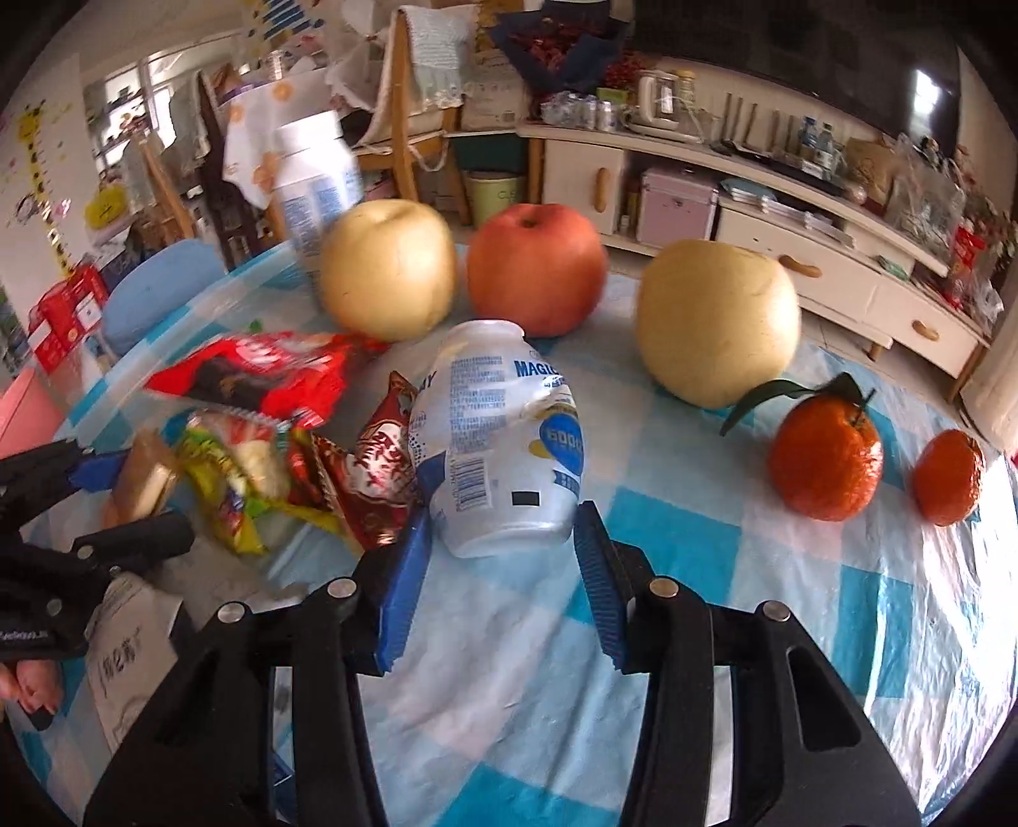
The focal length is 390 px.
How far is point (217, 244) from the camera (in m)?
1.288
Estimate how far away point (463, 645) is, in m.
0.110
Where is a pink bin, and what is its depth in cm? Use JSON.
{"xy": [676, 199], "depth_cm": 88.2}
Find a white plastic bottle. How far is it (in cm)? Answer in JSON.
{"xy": [496, 440], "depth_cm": 12.2}
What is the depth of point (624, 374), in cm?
18.9
